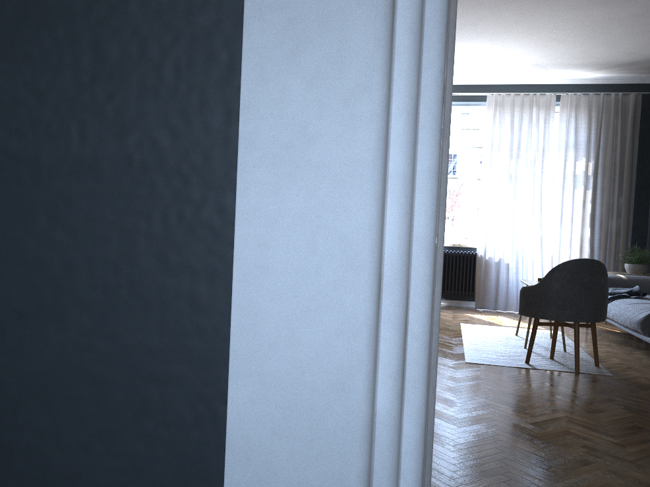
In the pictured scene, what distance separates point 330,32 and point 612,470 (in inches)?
101

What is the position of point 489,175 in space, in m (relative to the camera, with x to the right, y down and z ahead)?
(2.10, -0.87, 7.49)

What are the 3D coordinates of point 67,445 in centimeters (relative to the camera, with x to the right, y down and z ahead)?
(-16, 13, 37)

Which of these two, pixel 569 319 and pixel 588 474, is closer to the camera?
pixel 588 474

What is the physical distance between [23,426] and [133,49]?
0.25 m

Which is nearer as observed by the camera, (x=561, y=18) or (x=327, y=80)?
(x=327, y=80)

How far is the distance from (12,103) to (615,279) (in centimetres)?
664

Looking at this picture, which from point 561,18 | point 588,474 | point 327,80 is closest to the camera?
point 327,80

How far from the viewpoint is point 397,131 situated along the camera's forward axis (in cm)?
31

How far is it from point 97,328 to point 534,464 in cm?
239

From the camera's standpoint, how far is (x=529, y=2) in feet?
16.9

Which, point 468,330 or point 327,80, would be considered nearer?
point 327,80

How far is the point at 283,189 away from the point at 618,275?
6.70 meters

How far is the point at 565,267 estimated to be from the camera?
4.08 meters

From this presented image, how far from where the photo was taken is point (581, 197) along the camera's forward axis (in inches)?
288

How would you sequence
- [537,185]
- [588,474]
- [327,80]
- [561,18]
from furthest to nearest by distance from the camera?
[537,185] → [561,18] → [588,474] → [327,80]

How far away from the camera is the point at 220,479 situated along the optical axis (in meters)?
0.35

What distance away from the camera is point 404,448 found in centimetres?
32

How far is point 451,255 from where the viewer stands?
771 centimetres

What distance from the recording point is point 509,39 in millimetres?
6097

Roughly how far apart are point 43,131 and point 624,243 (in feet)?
25.6

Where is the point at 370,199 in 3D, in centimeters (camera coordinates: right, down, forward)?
(2, -2, 30)

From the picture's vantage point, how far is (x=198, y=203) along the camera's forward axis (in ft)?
1.14
